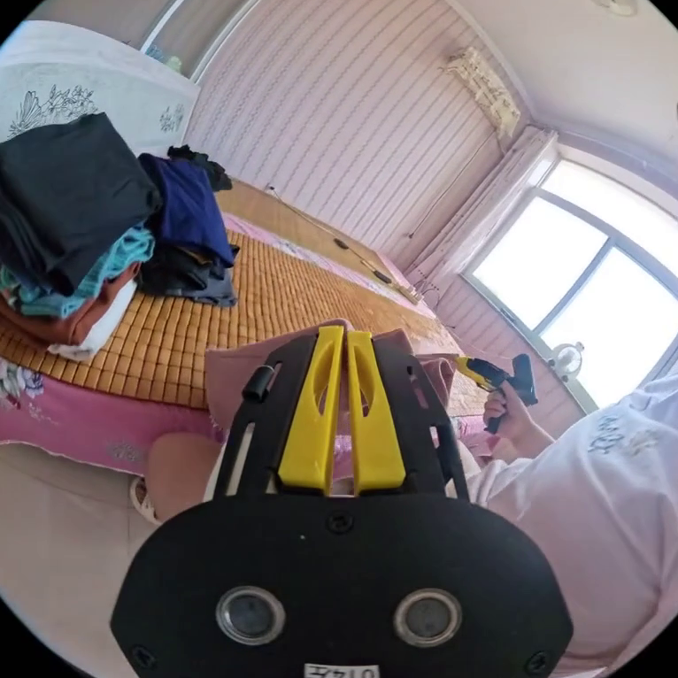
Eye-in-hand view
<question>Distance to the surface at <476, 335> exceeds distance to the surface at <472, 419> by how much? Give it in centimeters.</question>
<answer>Approx. 115.4cm.</answer>
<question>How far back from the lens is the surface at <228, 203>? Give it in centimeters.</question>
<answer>Approx. 128.8cm.</answer>
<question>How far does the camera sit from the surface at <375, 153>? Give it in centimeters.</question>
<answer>Approx. 187.7cm.</answer>
